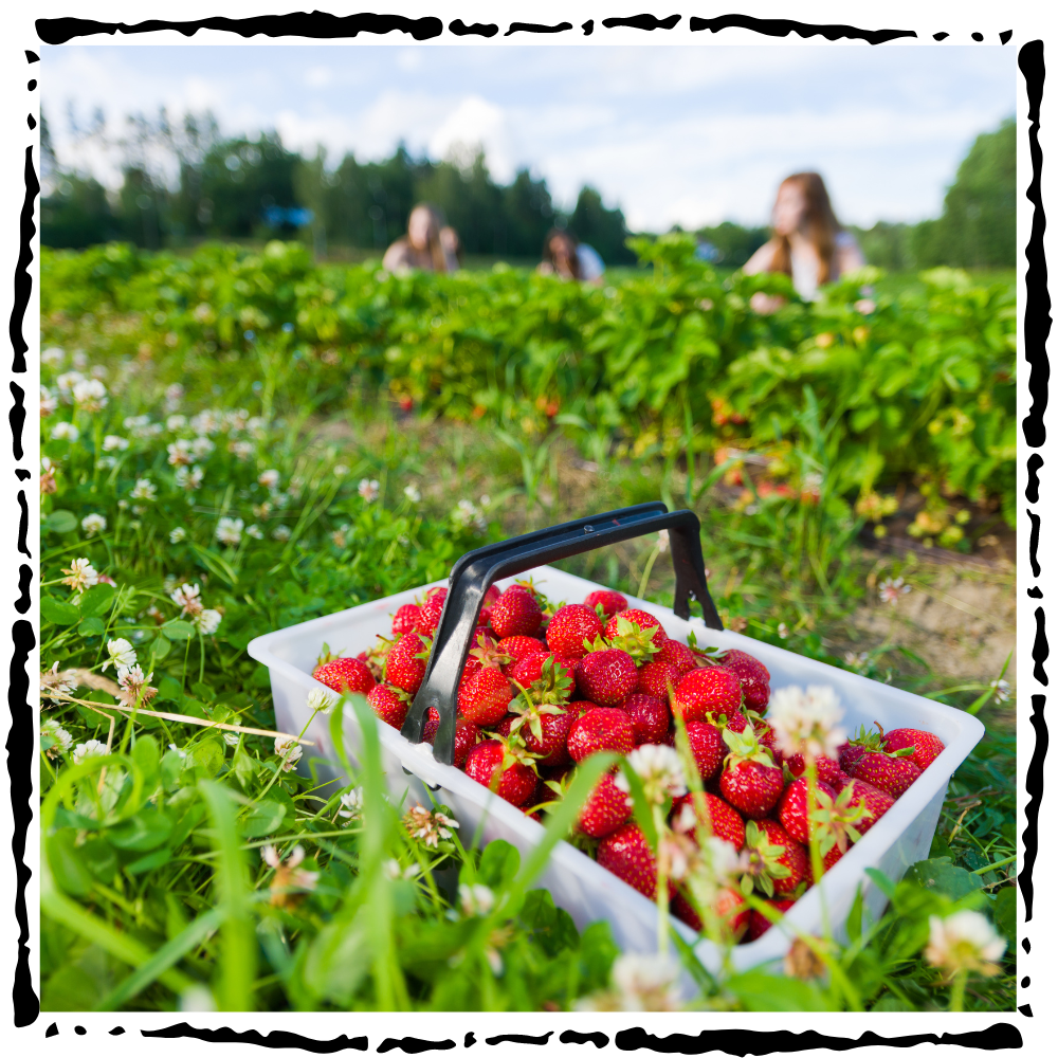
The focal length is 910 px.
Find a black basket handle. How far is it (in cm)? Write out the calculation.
Pixel: (525, 560)
Opposite edges: (401, 728), (693, 512)
Span in pixels = √((693 − 401)² + (728 − 512)²) = 363 px
Physical span ≈ 18.8 cm
Distance = focal length × physical span / span in pixels = 910 × 18.8 / 363 = 47.1 cm
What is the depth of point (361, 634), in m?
0.613
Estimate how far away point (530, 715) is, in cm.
45.5
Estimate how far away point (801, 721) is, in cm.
37.7
